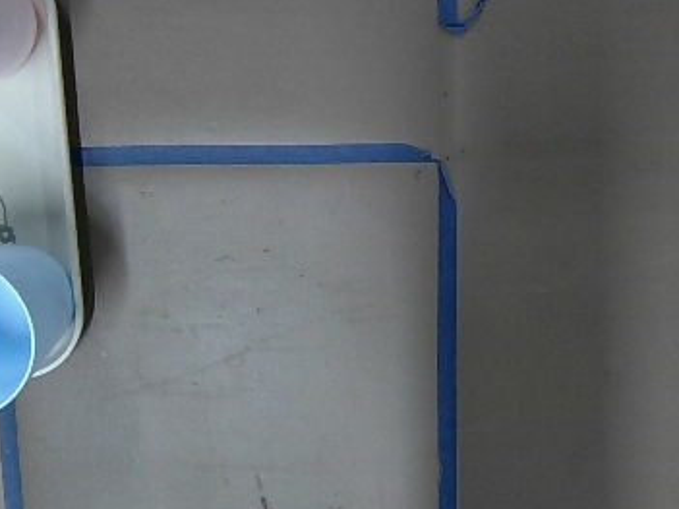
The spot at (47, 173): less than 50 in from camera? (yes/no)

yes

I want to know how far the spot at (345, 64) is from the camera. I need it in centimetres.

About 46 cm from the camera.

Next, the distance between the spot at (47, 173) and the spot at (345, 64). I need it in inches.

Close to 6 in.

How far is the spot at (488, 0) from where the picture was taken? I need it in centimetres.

Approximately 45 cm.

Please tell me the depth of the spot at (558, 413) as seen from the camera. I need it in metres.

Maybe 0.49 m.

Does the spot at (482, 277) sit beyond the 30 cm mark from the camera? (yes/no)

yes

